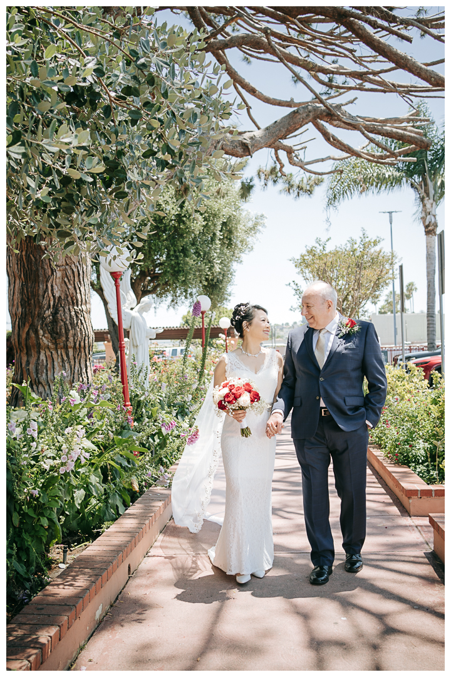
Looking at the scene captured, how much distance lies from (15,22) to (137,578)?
334 cm

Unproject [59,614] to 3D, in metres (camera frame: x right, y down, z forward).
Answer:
(-0.78, 1.29, 2.34)

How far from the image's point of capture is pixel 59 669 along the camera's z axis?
2.30m

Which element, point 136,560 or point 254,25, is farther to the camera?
point 254,25

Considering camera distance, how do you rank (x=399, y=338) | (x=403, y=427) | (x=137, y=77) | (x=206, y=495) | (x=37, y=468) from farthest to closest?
(x=399, y=338) → (x=403, y=427) → (x=206, y=495) → (x=37, y=468) → (x=137, y=77)

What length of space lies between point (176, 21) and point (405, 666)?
6.19 m

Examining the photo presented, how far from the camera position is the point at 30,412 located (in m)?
3.22

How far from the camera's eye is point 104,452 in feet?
13.2

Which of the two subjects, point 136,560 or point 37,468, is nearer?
point 37,468

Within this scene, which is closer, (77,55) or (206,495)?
(77,55)

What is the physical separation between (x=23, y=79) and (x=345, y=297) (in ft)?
67.2

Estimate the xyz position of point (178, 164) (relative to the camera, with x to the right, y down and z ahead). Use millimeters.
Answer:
(-221, -811, 2328)

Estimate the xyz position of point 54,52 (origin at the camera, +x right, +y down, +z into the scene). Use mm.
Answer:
(-563, -944, 1647)

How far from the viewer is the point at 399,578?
10.9ft

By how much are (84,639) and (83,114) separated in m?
2.61

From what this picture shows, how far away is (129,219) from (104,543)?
2.14 metres

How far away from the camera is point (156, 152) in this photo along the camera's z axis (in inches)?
86.3

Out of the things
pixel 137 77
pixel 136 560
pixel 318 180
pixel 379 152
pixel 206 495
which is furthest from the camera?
pixel 379 152

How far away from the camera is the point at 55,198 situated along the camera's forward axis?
7.71ft

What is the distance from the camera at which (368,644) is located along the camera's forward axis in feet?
8.45

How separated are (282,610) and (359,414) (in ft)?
4.43

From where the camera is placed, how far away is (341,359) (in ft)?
11.6

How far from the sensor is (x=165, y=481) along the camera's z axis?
16.4 feet
